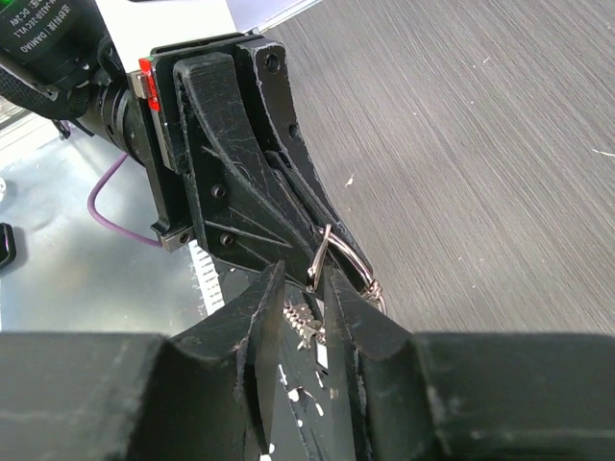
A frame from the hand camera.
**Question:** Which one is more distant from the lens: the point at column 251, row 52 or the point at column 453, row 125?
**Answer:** point at column 453, row 125

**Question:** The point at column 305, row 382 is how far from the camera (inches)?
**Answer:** 17.0

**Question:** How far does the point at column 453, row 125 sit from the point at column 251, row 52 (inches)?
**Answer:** 15.4

